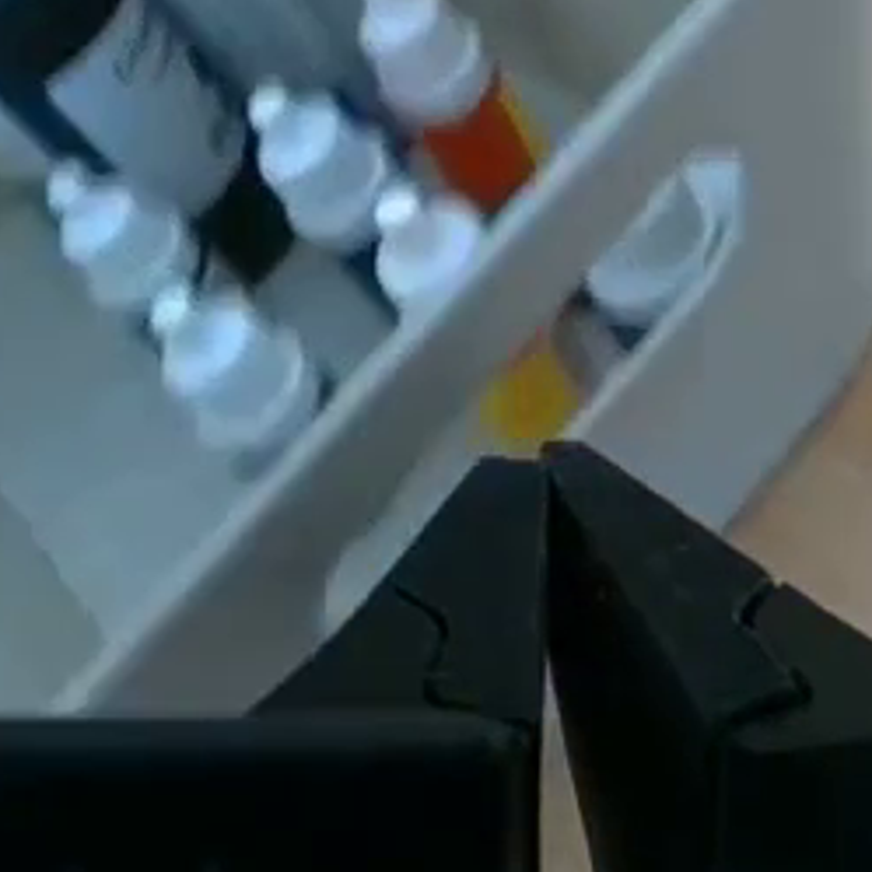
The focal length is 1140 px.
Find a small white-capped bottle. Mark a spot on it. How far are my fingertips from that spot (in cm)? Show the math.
Where the fingertips would meet: at (539, 482), depth: about 10.9 cm
Small white-capped bottle: at (239, 372), depth: about 16.5 cm
Ahead = object depth - fingertip depth = 16.5 - 10.9 = 5.6 cm
Right of the fingertips: about -3.8 cm
Down from the fingertips: about -0.6 cm
Straight-line distance = sqrt(ahead^2 + right^2 + down^2) = sqrt(5.6^2 + (-3.8)^2 + (-0.6)^2) = 6.8 cm
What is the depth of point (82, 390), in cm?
21.8
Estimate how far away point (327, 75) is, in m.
0.19
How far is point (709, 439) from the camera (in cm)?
13.4
